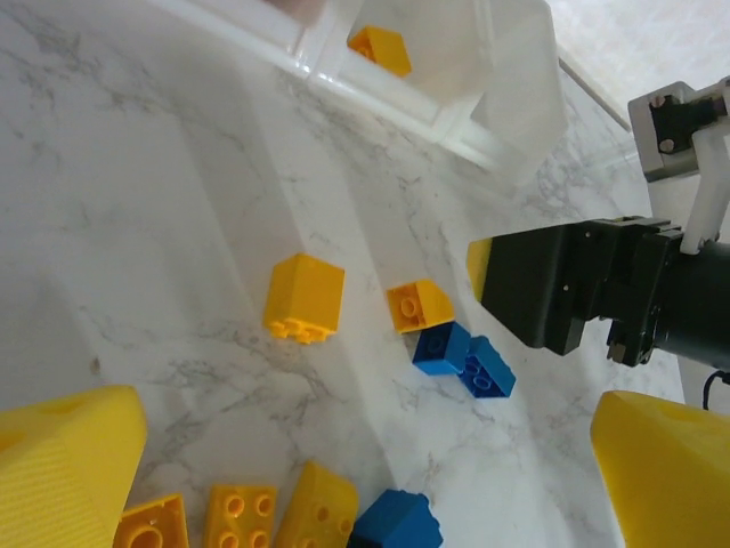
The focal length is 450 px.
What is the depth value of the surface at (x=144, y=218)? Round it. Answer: Maybe 23 centimeters.
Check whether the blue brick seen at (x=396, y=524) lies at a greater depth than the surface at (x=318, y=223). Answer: no
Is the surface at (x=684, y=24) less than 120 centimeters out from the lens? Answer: yes
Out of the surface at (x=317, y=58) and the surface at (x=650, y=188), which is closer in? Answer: The surface at (x=317, y=58), it seems.
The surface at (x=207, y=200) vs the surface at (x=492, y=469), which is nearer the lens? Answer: I'd say the surface at (x=207, y=200).
